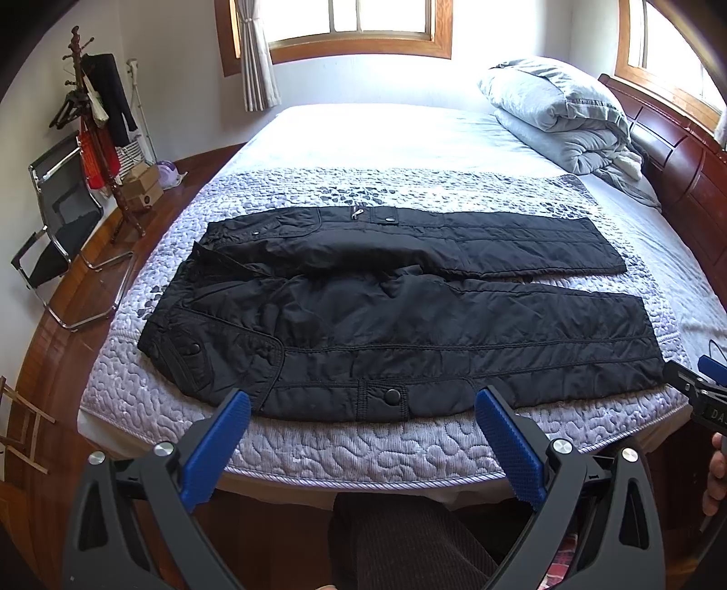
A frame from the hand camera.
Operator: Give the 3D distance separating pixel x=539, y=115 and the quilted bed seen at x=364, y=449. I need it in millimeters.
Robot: 1287 mm
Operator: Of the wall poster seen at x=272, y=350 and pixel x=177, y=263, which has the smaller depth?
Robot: There isn't a wall poster in this view.
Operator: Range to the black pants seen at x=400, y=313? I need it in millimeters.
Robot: 370 mm
